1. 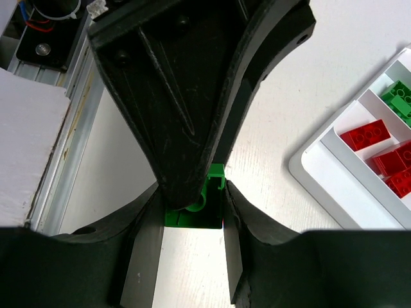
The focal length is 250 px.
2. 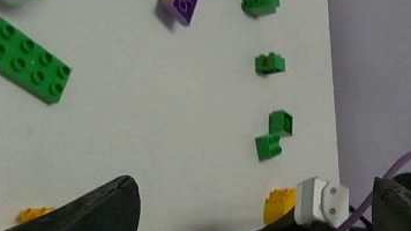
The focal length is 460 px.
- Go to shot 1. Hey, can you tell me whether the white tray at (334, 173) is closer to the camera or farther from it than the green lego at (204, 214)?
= farther
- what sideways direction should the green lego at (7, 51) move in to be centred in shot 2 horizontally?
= right
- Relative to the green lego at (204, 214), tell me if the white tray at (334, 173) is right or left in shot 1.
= right
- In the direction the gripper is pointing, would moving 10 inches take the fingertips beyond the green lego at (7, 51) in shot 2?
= Yep.
